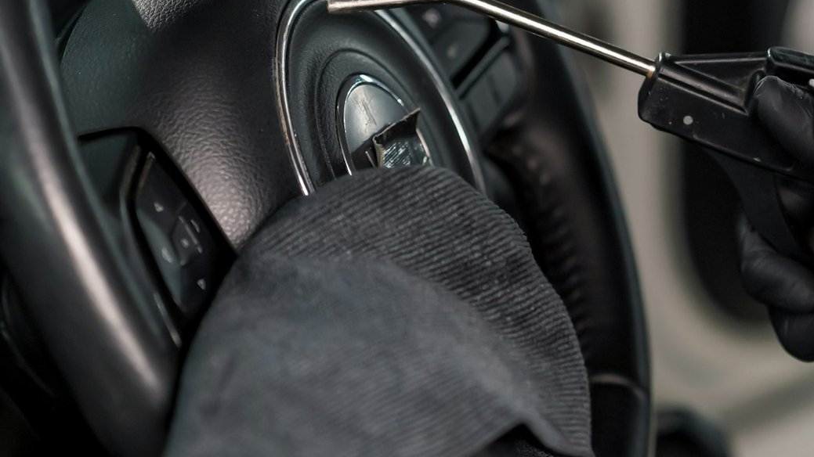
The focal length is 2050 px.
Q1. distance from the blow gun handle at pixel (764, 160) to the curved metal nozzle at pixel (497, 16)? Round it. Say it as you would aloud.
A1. Eleven centimetres

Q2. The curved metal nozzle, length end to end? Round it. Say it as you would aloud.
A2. Twelve centimetres

